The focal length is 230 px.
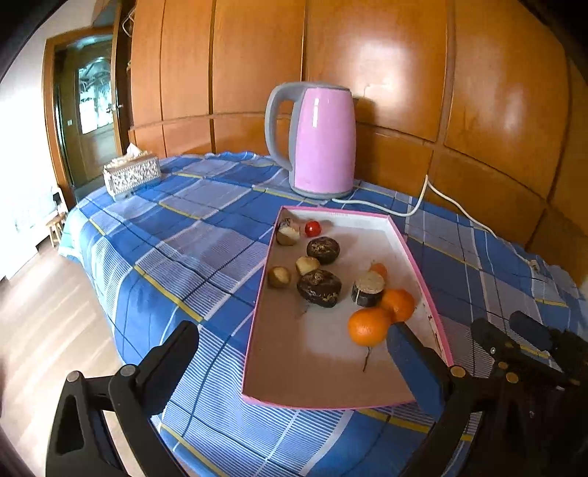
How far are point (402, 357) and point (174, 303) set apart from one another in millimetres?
236

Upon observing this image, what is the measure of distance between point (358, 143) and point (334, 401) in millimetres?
572

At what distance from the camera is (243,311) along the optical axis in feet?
0.753

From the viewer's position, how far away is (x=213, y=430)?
163 mm

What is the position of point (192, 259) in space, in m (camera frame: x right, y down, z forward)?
(-0.138, 0.006, 0.291)

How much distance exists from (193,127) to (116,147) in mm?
1282

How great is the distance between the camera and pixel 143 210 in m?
0.421

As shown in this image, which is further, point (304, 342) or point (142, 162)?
point (142, 162)

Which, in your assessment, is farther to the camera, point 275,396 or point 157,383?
point 275,396

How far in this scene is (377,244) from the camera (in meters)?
0.333

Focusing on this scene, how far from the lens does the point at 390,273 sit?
28.3cm

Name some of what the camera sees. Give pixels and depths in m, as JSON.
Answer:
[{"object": "shallow pink-edged cardboard tray", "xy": [398, 238], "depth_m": 0.310}, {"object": "small red tomato", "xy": [313, 228], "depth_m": 0.332}, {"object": "patterned tissue box", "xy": [131, 175], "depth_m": 0.472}, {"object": "pink electric kettle", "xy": [323, 143], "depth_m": 0.385}]

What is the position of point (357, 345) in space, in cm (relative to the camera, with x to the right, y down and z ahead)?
(6.4, 8.7, 20.2)

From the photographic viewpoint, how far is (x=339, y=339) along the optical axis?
20.7 cm

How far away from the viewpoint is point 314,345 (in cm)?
20.3

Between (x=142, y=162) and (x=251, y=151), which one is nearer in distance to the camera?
(x=142, y=162)

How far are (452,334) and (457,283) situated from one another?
109 millimetres

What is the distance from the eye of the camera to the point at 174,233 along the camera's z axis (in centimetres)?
34.8
